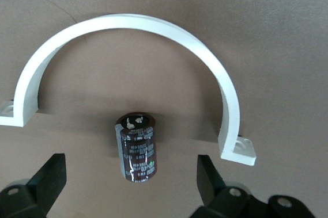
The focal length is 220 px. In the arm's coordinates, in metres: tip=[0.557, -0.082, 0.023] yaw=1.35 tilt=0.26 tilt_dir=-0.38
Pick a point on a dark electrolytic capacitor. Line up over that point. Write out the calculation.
Dark electrolytic capacitor: pixel (137, 151)
Where the gripper would land: (131, 165)
Offset right in the picture ≈ 0.004 m
Offset up in the picture ≈ 0.012 m
Picture right, in the arm's axes = (cos(yaw), sin(yaw)) = (cos(1.35), sin(1.35)) = (0.219, 0.976)
Picture up, in the arm's axes = (-sin(yaw), cos(yaw)) = (-0.976, 0.219)
Move = offset right × picture right + offset up × picture up = 0.004 × (0.219, 0.976) + 0.012 × (-0.976, 0.219) = (-0.011, 0.007) m
New position = tip + move = (0.557, -0.082) + (-0.011, 0.007) = (0.546, -0.075) m
Distance to move = √((-0.011)² + 0.007²) = 0.013 m
Lined up to begin with (within 0.02 m)? 0.013 < 0.02, so yes
